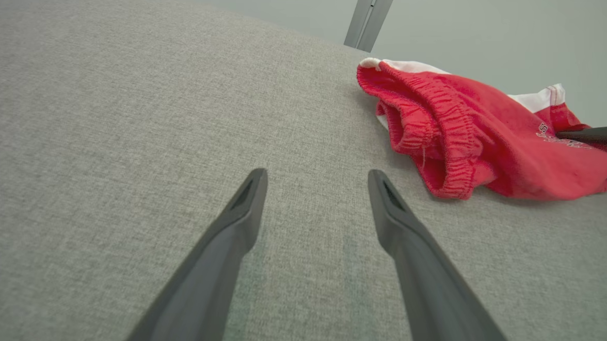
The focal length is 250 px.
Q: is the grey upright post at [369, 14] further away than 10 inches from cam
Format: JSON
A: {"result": true}
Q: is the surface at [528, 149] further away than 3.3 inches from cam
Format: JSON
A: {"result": true}
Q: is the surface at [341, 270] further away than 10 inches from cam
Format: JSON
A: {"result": false}
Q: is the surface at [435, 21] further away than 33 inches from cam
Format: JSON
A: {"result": false}
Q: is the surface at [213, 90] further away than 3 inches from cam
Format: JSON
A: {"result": true}
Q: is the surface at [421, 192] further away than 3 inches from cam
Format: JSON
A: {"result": true}
